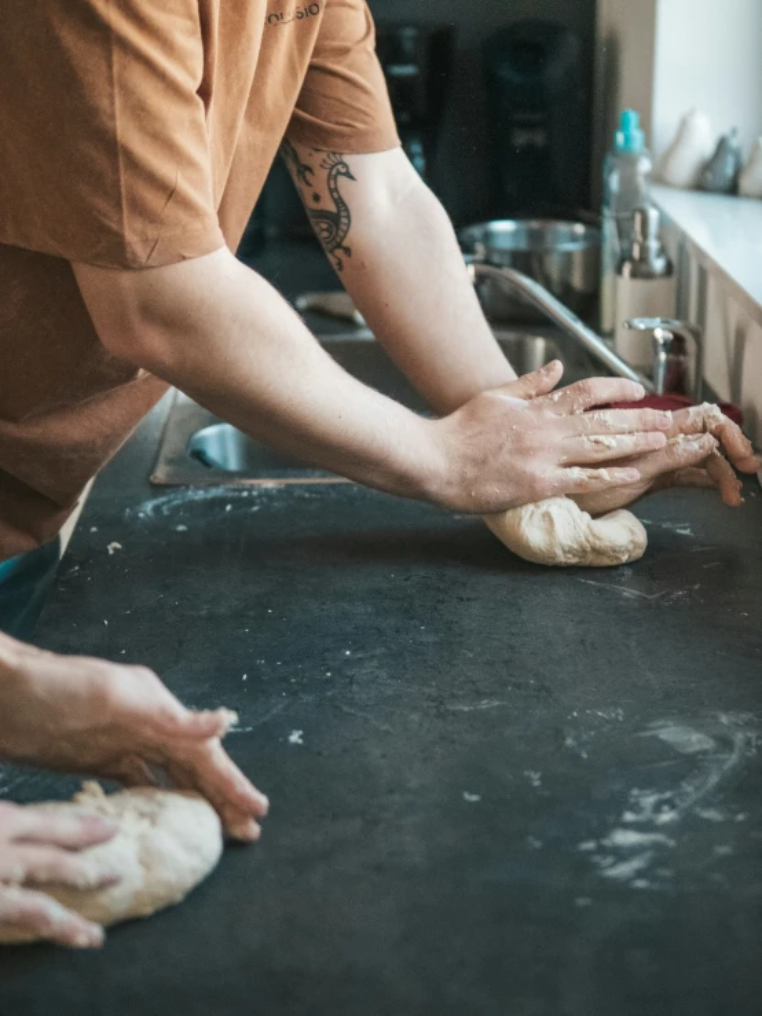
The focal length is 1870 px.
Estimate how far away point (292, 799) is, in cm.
127.3
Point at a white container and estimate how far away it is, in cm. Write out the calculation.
Position in the image: (687, 151)
Edge pixels: (673, 186), (704, 113)
Size in pixels = √((704 − 673)² + (186 − 113)²) = 79 px
Physical size ≈ 9.0 cm
Distance = focal length × physical size / size in pixels = 1870 × 9.0 / 79 = 213.0 cm
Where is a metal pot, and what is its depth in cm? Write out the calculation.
Position in the image: (538, 261)
Edge pixels: (464, 252), (599, 270)
Size in pixels = √((599 − 464)² + (270 − 252)²) = 136 px
Physical size ≈ 16.1 cm
Distance = focal length × physical size / size in pixels = 1870 × 16.1 / 136 = 221.4 cm
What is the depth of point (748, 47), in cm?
213.3
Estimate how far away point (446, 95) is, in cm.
239.7
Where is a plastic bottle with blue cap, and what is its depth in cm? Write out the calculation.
Position in the image: (622, 204)
Edge pixels: (605, 336), (633, 110)
Size in pixels = √((633 − 605)² + (336 − 110)²) = 228 px
Physical size ≈ 25.6 cm
Distance = focal length × physical size / size in pixels = 1870 × 25.6 / 228 = 210.0 cm
